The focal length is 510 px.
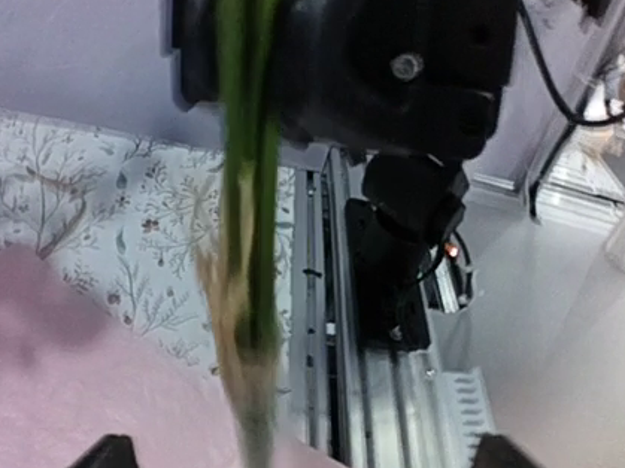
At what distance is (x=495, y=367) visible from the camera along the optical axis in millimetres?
447

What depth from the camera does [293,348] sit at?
0.417 metres

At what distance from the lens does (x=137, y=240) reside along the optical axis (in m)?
0.458

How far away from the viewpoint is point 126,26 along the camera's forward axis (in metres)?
0.543

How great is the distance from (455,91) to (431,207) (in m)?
0.273

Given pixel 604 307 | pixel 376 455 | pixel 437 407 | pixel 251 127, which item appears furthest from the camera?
pixel 604 307

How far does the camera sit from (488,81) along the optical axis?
132 millimetres

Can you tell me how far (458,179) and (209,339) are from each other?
0.240 metres

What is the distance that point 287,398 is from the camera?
0.379m

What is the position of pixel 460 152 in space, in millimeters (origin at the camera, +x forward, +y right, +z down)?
(135, 41, -22)

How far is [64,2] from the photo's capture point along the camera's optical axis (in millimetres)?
515

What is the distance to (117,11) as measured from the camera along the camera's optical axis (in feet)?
1.735

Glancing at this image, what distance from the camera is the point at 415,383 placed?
0.413 m

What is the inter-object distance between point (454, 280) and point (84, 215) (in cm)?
38.2

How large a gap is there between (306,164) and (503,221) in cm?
26.7

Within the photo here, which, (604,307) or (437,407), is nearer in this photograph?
(437,407)

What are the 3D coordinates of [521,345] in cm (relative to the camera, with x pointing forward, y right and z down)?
(47.6, 21.0, 11.4)

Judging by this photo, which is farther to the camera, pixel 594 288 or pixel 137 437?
pixel 594 288

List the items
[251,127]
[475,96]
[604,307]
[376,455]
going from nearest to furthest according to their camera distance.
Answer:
[251,127], [475,96], [376,455], [604,307]

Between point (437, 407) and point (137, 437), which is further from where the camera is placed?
point (437, 407)

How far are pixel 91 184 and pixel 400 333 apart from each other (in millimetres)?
343

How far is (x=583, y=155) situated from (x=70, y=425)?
947mm

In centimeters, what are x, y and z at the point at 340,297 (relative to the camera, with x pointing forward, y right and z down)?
(47.4, 2.7, 5.9)
